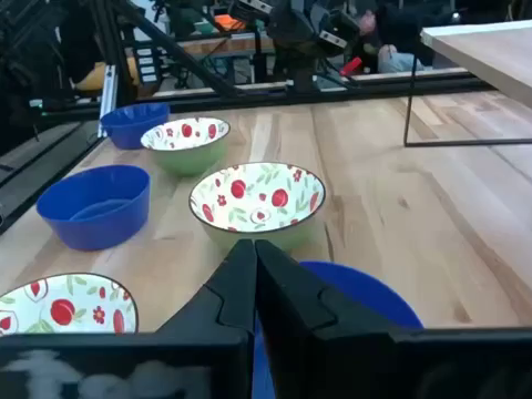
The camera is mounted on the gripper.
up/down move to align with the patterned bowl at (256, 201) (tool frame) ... down by 80 millimeters
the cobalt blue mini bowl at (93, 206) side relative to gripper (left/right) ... left
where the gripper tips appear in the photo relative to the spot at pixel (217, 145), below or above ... below
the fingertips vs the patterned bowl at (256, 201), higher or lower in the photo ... lower
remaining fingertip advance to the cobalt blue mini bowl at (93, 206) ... 308 millimeters
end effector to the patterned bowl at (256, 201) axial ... 262 millimeters
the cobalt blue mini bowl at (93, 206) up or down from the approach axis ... down
